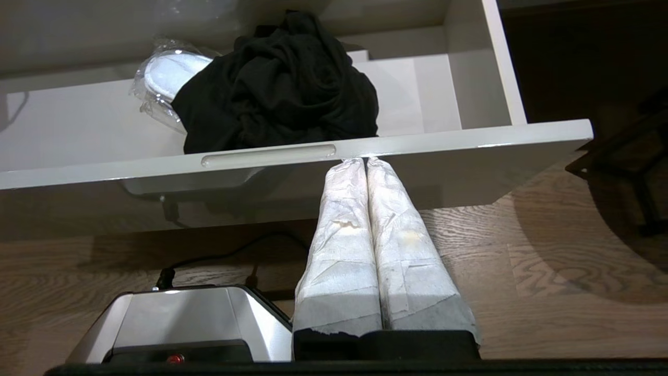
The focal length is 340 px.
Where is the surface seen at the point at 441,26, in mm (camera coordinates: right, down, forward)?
(180, -284, 576)

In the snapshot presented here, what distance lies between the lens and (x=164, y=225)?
49.5cm

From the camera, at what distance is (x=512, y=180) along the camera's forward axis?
0.394 meters

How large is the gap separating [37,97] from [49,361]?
68.4cm

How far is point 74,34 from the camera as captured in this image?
1.774 ft

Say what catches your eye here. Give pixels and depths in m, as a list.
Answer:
- silver-grey base housing [182,319]: 0.611 m

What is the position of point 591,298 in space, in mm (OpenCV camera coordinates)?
(608, 256, 800)

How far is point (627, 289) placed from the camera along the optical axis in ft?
2.639

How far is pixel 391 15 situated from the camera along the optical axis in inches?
21.74

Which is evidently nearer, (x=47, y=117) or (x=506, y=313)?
(x=47, y=117)

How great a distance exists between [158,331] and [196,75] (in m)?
0.456

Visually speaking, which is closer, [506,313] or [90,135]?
[90,135]

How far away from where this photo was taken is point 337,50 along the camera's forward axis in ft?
1.473

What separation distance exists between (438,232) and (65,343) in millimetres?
1011

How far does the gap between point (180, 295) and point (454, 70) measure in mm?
622

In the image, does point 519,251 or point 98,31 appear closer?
point 98,31

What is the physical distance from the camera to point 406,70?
0.563 m

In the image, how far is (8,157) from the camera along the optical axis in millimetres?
574
